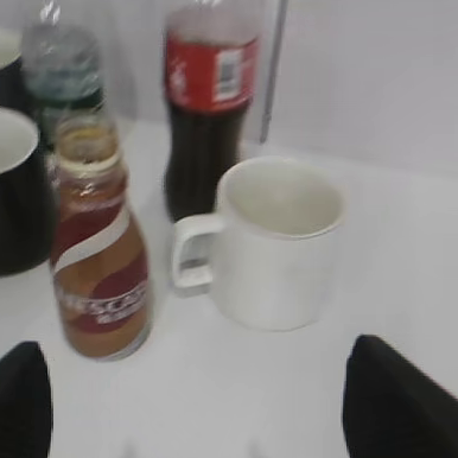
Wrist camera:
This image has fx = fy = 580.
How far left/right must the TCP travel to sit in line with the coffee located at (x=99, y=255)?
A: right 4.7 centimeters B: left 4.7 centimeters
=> B
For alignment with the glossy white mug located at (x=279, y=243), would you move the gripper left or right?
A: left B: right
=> B
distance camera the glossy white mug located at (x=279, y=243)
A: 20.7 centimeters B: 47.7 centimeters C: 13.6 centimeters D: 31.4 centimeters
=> D
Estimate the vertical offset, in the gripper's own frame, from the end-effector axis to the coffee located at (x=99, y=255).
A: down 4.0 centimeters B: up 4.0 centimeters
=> A
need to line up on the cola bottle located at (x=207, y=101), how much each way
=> right 0.8 centimeters, up 1.6 centimeters
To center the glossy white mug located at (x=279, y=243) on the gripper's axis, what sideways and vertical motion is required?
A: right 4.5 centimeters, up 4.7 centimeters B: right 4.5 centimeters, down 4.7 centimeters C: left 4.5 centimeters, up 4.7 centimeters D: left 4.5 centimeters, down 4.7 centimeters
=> B
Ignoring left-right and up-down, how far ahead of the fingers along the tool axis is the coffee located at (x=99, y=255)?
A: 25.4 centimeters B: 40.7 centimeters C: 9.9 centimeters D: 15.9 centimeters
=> D
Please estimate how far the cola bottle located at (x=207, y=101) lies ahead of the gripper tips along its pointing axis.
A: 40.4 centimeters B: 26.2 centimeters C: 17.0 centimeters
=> B
